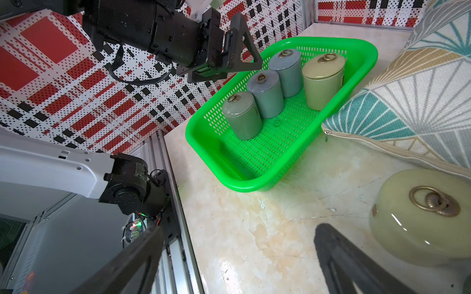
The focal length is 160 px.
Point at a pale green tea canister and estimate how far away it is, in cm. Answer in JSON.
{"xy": [420, 219], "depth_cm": 15.8}
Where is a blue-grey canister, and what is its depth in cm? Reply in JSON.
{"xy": [265, 96], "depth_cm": 38.4}
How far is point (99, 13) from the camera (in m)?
0.16
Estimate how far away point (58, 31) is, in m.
0.38
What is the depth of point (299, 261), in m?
0.25
